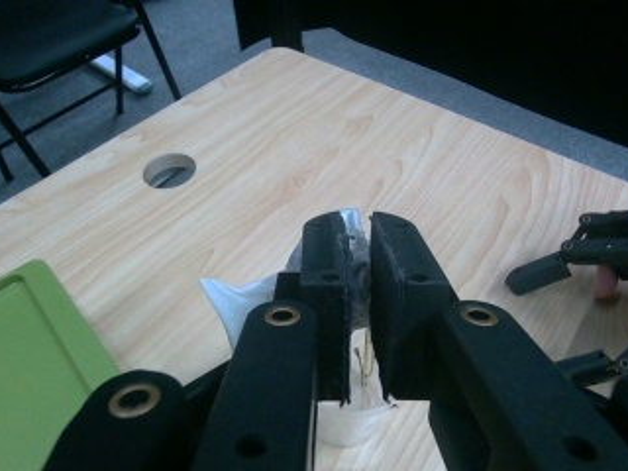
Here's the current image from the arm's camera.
Find the depth of the point at (332, 230). Tell me briefly.

The camera is 100 mm from the point at (332, 230).

As seen in the photo, which lies farther from the camera: the point at (97, 314) or the point at (44, 169)? Tell me briefly.

The point at (44, 169) is the farther one.

Could you figure out which of the point at (81, 362) and the point at (138, 110) is farther away? Tell me briefly.

That would be the point at (138, 110).

How much extra distance from the camera does the point at (122, 101) have compared with the point at (511, 346)? Tell me briefly.

Something like 1452 mm.

